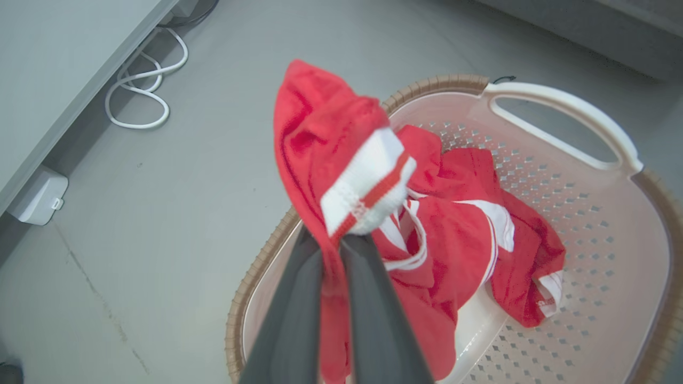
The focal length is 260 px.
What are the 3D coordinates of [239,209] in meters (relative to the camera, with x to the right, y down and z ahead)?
(-0.147, 0.037, 0.376)

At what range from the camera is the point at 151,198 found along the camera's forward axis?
1.339 ft

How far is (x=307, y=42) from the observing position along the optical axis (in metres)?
0.435

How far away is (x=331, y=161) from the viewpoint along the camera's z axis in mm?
80

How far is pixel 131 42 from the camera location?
0.412 meters

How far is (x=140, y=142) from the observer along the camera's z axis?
44.1 centimetres

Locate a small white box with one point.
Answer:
(37, 200)

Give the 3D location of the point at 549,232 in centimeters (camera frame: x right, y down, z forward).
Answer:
(20.9, 4.8, 25.6)

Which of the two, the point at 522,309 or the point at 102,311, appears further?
the point at 102,311

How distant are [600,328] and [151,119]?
62.7 centimetres

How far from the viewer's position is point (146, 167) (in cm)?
42.6

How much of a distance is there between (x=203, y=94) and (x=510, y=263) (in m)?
0.505

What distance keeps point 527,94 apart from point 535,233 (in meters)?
0.160

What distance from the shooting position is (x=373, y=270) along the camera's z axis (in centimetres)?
6.7

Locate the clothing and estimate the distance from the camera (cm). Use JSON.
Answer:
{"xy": [465, 234], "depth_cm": 18.8}

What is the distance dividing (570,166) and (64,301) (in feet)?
2.221

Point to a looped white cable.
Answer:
[144,90]

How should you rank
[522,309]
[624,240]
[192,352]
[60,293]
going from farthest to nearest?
[60,293] → [192,352] → [522,309] → [624,240]

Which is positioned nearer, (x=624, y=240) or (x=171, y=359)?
(x=624, y=240)

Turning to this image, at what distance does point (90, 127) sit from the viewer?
18.58 inches
